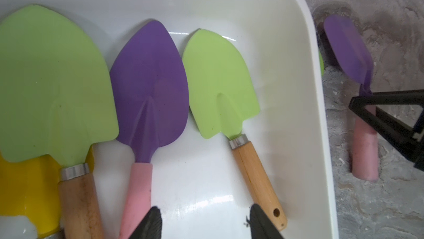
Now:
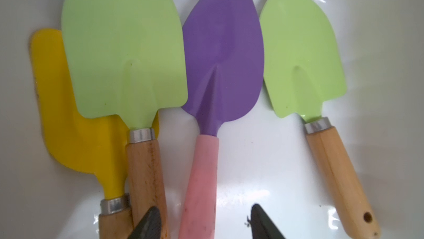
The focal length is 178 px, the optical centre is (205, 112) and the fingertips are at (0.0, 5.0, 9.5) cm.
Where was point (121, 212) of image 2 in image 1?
out of view
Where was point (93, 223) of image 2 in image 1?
out of view
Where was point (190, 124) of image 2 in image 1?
[126, 153]
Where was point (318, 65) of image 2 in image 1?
[236, 92]
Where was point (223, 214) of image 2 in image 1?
[164, 230]
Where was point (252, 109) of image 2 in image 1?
[181, 134]
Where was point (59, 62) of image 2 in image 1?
out of view
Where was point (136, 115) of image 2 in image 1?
[68, 153]
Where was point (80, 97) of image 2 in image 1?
[5, 144]
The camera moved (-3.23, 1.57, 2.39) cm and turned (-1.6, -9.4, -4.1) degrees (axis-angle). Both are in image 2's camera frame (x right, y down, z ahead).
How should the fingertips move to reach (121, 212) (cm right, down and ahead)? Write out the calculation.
Match in image 1: out of view, so can't triangulate
Estimated depth: about 11.5 cm
Right of the camera: about -5.4 cm
Down from the camera: about 6.0 cm
From the fingertips = (right, down, depth) - fingertips = (-5.4, 6.0, 11.5) - (0.0, 5.0, 9.5) = (-5.4, 1.0, 2.0) cm
Would closing now pinch that exact spot? no
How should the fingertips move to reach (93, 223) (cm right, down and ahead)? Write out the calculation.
Match in image 1: out of view, so can't triangulate
Estimated depth: about 12.8 cm
Right of the camera: about -8.1 cm
Down from the camera: about 7.5 cm
From the fingertips = (right, down, depth) - fingertips = (-8.1, 7.5, 12.8) - (0.0, 5.0, 9.5) = (-8.1, 2.5, 3.3) cm
Would closing now pinch that exact spot? no
